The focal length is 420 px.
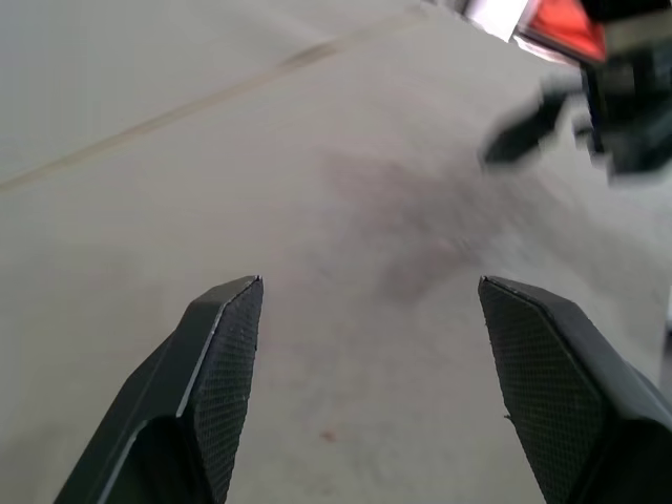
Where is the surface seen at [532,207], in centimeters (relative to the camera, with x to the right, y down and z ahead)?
(17.8, -4.2, 37.3)

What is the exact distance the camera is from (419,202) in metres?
0.342

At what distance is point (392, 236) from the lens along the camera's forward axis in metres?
0.307

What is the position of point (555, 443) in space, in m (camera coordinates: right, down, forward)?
(0.037, 0.032, 0.070)

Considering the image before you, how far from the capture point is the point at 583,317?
0.073m

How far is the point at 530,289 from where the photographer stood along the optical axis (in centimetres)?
8.6

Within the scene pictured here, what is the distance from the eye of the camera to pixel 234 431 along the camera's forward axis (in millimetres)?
76

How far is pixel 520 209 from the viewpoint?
366mm

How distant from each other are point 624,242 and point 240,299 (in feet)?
1.298

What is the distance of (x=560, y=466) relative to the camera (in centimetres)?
6.8

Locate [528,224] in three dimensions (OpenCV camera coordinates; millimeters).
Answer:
(166, -25, 355)

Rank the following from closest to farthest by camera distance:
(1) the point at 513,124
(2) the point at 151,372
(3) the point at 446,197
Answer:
(2) the point at 151,372
(1) the point at 513,124
(3) the point at 446,197

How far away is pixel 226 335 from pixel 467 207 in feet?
1.021

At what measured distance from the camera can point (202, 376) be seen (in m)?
0.064

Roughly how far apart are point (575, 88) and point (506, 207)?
117mm

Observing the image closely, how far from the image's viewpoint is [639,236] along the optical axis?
0.375m

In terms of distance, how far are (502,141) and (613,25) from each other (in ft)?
0.282

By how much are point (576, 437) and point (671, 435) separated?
0.012 meters

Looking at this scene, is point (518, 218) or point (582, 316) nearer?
point (582, 316)

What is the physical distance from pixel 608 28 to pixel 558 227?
0.167 meters

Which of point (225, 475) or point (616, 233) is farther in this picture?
point (616, 233)

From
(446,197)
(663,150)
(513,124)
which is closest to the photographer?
(663,150)
